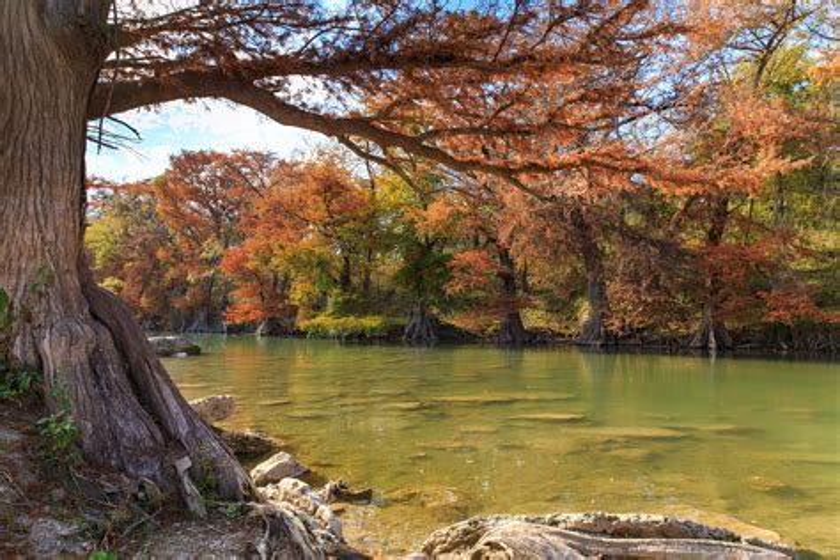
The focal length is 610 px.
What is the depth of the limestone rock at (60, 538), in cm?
243.9
